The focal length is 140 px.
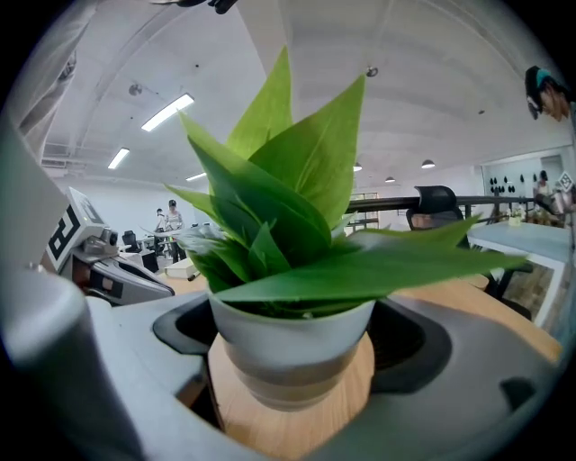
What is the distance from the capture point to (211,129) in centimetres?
302.3

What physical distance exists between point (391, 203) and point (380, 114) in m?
3.981

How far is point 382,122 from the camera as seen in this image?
2.992 meters

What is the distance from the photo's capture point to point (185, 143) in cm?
325.4

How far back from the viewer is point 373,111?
261.3 centimetres

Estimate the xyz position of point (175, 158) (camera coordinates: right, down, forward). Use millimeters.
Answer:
(-4357, -2584, 3782)

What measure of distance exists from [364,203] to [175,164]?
6629mm

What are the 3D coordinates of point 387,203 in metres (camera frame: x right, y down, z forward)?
(0.581, -0.144, 0.730)

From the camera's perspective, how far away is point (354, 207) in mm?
764

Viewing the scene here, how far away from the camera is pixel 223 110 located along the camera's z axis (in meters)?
2.461

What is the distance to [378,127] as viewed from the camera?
10.589 feet

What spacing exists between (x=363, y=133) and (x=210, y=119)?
4.594 meters

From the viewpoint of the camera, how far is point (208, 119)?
2.603 meters
